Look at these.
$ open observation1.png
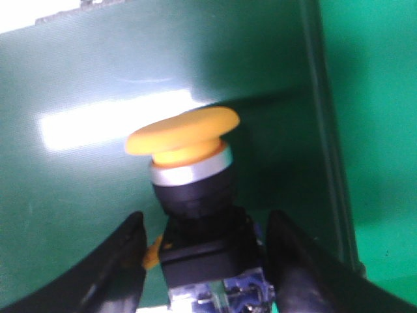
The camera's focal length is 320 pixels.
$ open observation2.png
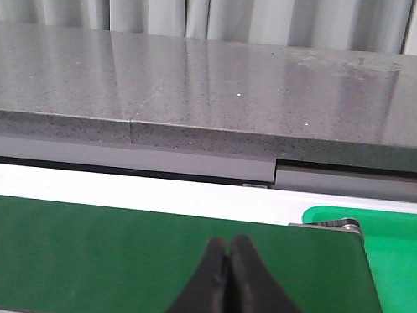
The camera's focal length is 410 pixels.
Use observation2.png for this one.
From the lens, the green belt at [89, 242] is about 16.2 inches away.
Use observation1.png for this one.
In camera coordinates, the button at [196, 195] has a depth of 4.0 inches.
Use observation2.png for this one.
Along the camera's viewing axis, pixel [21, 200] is 18.4 inches out.
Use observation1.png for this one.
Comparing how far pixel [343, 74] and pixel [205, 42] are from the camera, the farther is pixel [343, 74].
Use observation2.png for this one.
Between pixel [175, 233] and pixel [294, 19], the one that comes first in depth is pixel [175, 233].
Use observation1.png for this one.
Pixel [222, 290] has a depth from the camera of 4.2 inches.
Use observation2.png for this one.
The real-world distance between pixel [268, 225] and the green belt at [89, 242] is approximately 7.2 inches.
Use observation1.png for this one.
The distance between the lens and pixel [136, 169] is 6.2 inches.
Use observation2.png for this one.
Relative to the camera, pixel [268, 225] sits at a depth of 17.3 inches.
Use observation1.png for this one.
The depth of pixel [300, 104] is 5.8 inches.
